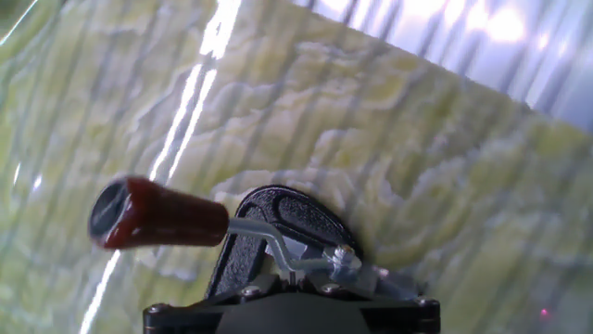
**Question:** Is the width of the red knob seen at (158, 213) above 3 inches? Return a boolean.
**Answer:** False

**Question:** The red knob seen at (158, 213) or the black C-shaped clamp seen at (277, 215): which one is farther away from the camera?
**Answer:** The black C-shaped clamp.

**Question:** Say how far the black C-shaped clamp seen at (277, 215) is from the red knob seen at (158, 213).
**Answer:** 8.1 inches.

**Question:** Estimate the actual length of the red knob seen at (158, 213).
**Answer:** 3.0 inches.

